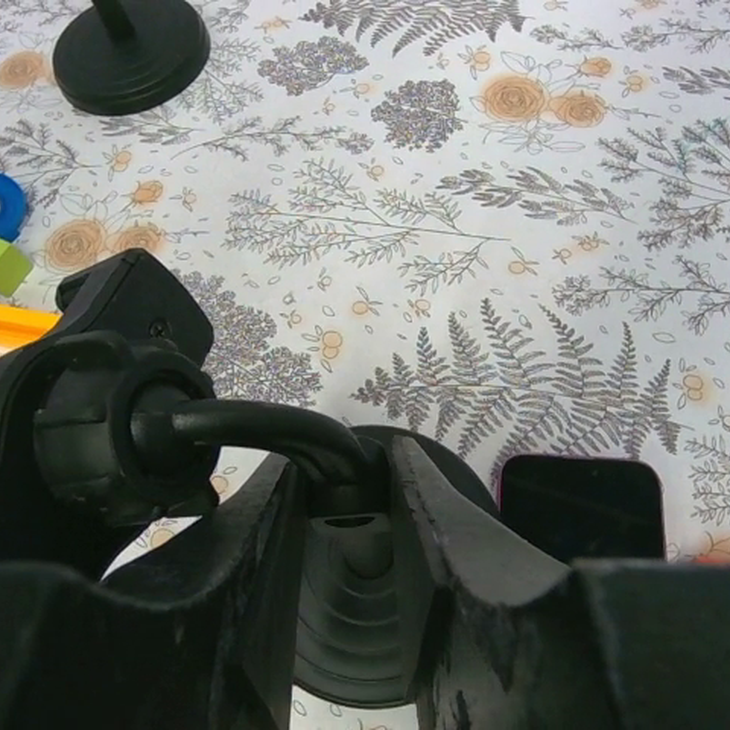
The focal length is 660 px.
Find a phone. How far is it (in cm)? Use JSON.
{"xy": [580, 502], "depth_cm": 29.3}
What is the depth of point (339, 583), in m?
0.26
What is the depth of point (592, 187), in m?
0.38
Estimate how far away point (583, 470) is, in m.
0.30
